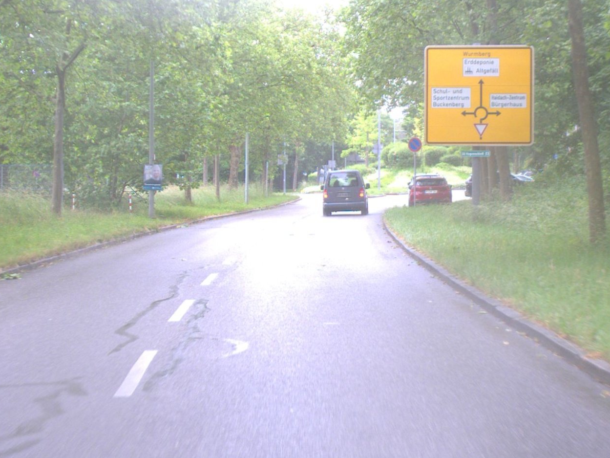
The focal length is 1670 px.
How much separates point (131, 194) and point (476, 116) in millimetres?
22261

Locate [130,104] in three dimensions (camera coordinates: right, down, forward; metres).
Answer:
(-5.64, -3.97, 53.97)

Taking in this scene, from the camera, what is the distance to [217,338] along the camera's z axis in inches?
630

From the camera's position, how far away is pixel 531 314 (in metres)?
18.0

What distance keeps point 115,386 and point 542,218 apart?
26.4m

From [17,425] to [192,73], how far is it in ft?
142

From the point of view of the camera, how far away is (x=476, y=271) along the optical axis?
24.4m

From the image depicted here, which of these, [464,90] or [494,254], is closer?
[494,254]

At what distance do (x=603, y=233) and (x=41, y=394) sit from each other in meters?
18.5

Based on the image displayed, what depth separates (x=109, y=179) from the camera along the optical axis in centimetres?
7284

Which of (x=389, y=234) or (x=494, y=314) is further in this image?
(x=389, y=234)

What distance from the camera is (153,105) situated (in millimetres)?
58629

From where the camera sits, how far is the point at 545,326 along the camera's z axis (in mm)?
16773

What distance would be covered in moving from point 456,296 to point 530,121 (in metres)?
21.0

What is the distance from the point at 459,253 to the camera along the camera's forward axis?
28.6 metres

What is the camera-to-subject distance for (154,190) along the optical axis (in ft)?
205

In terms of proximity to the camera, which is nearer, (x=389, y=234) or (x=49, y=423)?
(x=49, y=423)

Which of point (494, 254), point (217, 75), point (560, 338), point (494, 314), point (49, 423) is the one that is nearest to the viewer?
point (49, 423)

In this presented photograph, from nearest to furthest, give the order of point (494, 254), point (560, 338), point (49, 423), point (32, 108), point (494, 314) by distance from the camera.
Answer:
point (49, 423)
point (560, 338)
point (494, 314)
point (494, 254)
point (32, 108)

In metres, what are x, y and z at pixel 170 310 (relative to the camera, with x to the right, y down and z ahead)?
(-1.56, 0.94, 19.40)

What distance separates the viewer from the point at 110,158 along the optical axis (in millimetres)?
71414

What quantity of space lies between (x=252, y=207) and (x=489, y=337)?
206ft

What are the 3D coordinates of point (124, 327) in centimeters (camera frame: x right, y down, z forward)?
(-182, 99, 1694)
